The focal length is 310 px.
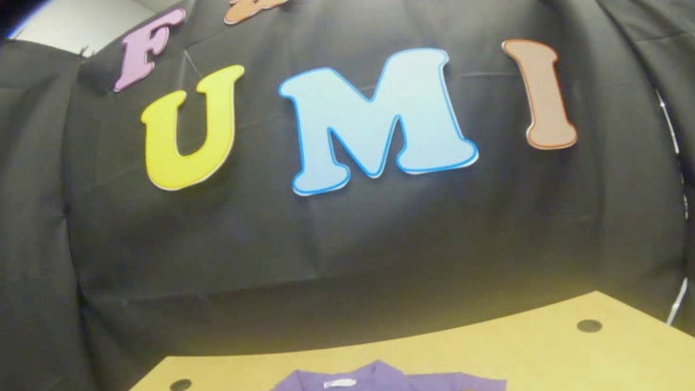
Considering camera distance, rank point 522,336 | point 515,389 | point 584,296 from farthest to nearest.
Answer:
point 584,296 → point 522,336 → point 515,389

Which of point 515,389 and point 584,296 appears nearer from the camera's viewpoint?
point 515,389

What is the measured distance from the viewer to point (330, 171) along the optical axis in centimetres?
57.3

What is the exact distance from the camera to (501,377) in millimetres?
320

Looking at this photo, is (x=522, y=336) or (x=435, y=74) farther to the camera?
(x=435, y=74)

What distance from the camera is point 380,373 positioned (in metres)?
0.394

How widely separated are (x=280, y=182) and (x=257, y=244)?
0.146m

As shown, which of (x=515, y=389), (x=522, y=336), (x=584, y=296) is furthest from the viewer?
(x=584, y=296)

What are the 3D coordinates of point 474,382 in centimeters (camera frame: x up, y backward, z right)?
(-27.6, -30.8, 16.8)

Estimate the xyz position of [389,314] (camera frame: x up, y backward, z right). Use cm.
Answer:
(-26.3, -55.3, 8.1)

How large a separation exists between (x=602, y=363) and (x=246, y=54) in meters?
0.965

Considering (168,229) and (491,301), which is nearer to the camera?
(491,301)

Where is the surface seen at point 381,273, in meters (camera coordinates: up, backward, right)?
(-0.166, -0.554, 0.064)

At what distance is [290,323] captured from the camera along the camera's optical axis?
573 millimetres

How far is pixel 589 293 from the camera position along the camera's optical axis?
50.4 cm

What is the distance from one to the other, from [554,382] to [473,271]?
11.73 inches

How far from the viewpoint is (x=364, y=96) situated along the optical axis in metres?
0.573

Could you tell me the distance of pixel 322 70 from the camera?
0.593 metres

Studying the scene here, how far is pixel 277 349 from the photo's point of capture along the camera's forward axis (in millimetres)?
576

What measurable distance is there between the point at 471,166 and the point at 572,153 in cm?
25.1

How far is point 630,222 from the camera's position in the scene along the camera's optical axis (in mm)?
479

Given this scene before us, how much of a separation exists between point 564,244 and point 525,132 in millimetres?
281

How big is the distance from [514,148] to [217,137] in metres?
0.606
